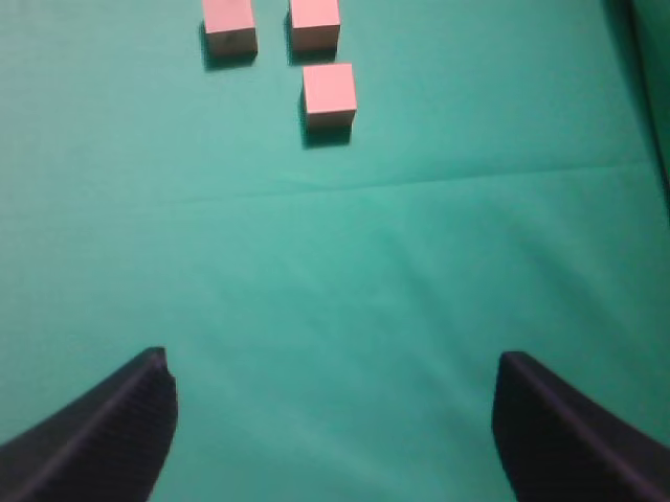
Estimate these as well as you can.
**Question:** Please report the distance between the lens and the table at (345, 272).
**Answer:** Approximately 32.7 cm.

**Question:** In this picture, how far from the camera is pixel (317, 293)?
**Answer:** Approximately 32.3 cm.

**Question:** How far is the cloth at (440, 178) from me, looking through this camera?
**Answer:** Approximately 34.2 cm.

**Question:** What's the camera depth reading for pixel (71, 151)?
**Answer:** Approximately 32.5 cm.

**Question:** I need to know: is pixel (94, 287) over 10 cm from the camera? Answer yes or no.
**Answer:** Yes.

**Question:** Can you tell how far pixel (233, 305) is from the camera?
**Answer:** Approximately 31.8 cm.

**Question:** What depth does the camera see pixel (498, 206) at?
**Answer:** Approximately 34.2 cm.

